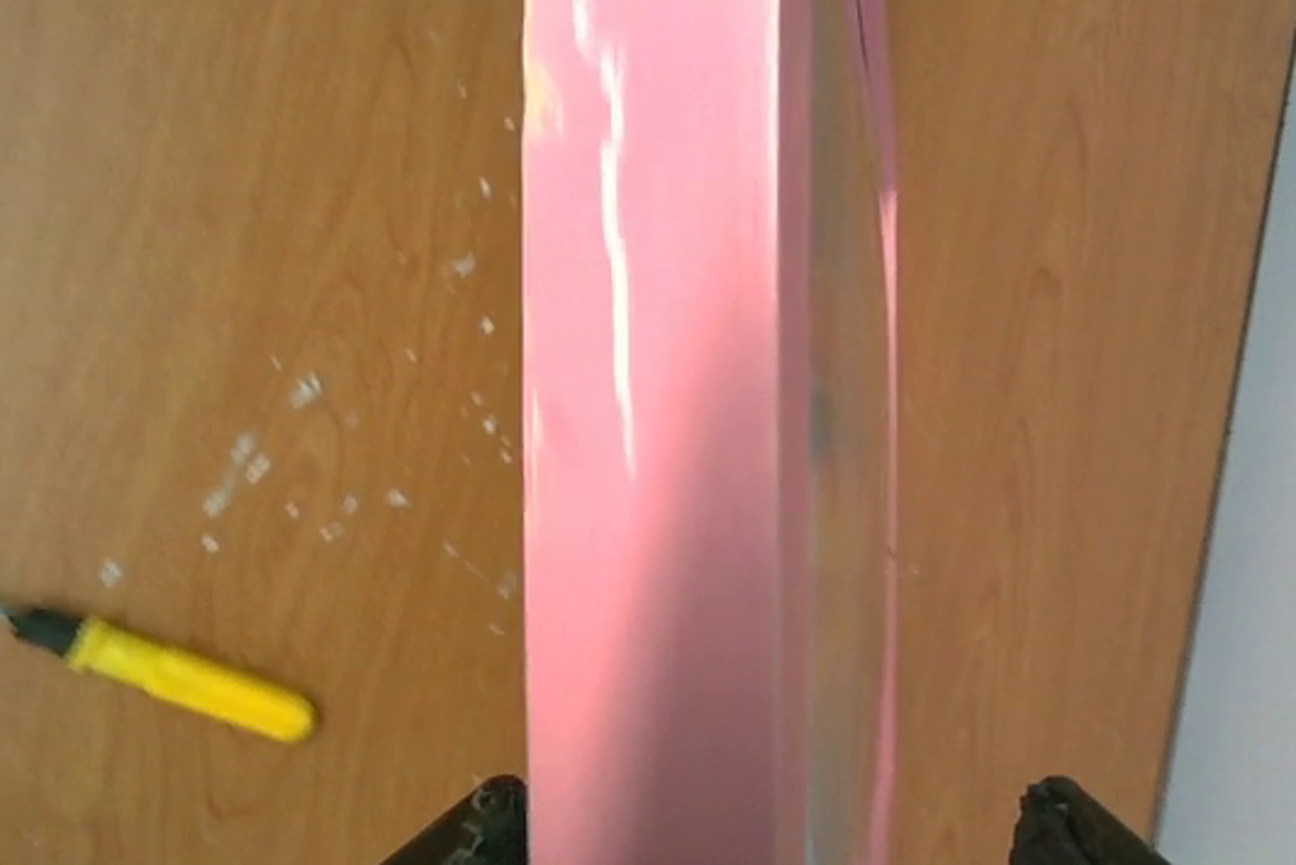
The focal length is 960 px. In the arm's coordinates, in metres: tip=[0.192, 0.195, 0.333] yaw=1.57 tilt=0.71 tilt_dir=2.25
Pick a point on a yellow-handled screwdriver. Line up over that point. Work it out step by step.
Yellow-handled screwdriver: pixel (186, 681)
Spot straight below the gripper: (317, 533)
Offset right in the image: about -0.047 m
Offset up in the image: about -0.048 m
Image right, in the arm's axes = (cos(yaw), sin(yaw)) = (cos(1.57), sin(1.57)) = (0.001, 1.000)
Image up, in the arm's axes = (-sin(yaw), cos(yaw)) = (-1.000, 0.001)
Move = offset right * image right + offset up * image up = -0.047 * (0.001, 1.000) + (-0.048) * (-1.000, 0.001) = (0.048, -0.047) m
Target = tip + move = (0.192, 0.195) + (0.048, -0.047) = (0.240, 0.148) m
Length of the move = sqrt(0.048^2 + (-0.047)^2) = 0.067 m
Lined up already (within 0.02 m)? 0.067 >= 0.02, so no
